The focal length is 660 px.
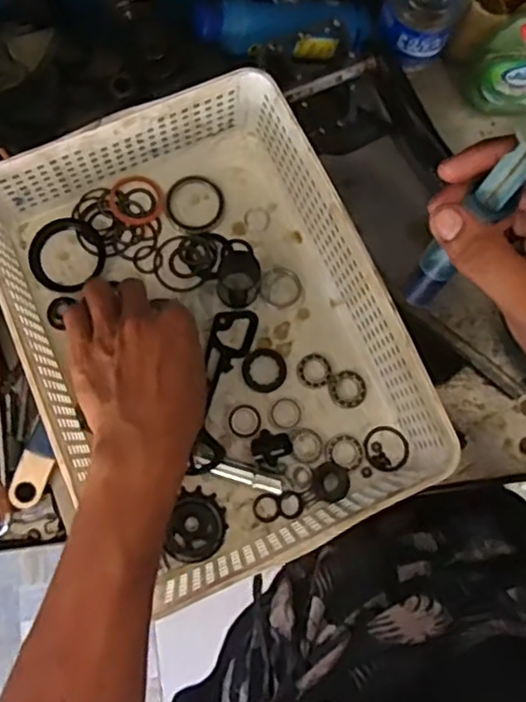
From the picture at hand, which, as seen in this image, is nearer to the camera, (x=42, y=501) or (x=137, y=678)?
(x=137, y=678)

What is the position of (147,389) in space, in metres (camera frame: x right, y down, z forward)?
(-0.072, 0.023, 0.412)

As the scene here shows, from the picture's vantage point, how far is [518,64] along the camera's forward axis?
516 millimetres

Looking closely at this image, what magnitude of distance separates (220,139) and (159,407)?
0.26 m

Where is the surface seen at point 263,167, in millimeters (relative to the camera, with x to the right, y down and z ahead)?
(0, -157, 557)

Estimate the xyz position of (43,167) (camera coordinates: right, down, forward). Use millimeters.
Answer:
(-166, -138, 480)

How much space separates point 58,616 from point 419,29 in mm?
477

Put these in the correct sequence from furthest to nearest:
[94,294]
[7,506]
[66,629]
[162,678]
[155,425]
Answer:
[162,678]
[7,506]
[94,294]
[155,425]
[66,629]

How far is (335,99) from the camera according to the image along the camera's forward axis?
22.39 inches

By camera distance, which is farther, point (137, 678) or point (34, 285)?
point (34, 285)

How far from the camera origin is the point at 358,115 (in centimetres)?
58.1

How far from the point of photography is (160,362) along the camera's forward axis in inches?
16.43

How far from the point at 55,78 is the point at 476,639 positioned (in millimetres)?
503

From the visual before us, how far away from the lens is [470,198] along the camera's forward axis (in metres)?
0.31

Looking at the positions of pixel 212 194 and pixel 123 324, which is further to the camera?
pixel 212 194

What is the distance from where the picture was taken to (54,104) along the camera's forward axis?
0.55m

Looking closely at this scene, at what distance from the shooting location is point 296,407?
52.5cm

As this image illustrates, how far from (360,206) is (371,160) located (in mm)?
43

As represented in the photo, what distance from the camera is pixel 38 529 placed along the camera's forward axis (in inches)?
21.24

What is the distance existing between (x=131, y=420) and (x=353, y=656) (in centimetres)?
17.9

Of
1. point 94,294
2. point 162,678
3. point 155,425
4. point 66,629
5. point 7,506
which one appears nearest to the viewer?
point 66,629

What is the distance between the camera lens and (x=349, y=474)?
0.52 meters
